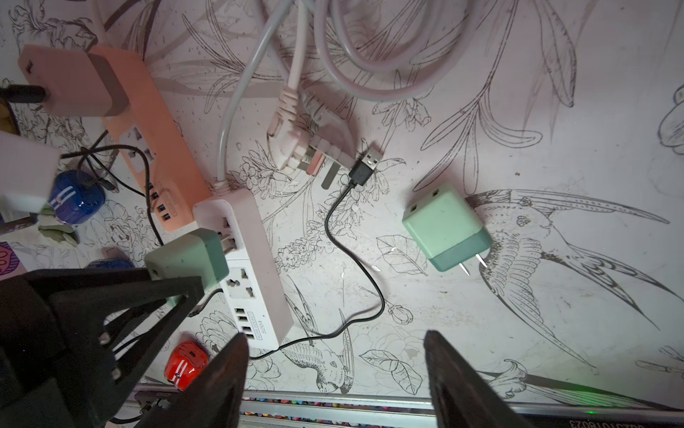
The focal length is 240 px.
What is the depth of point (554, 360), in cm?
19.3
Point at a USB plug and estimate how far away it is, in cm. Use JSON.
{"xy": [366, 163], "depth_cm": 18.7}
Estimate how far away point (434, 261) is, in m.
0.171
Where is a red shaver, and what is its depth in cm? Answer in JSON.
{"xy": [185, 363], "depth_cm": 33.4}
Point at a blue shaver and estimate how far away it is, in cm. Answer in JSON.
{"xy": [76, 199], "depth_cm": 29.3}
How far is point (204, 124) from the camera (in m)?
0.229
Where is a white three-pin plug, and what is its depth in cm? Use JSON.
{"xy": [285, 141], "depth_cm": 17.4}
